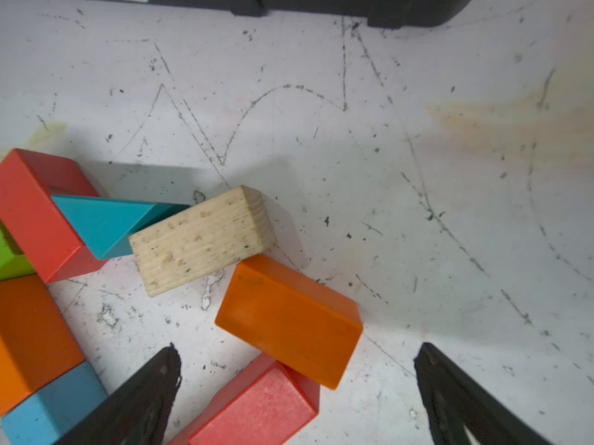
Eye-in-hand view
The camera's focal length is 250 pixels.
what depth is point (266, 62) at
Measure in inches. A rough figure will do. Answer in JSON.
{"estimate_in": 5}

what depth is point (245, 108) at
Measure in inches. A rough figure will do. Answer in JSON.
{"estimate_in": 5}

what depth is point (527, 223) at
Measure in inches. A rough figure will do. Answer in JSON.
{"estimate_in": 5}

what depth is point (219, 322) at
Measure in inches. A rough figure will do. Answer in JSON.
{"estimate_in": 4}

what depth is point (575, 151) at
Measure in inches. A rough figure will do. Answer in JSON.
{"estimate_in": 5}

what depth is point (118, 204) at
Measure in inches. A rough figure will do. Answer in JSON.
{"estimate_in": 5}

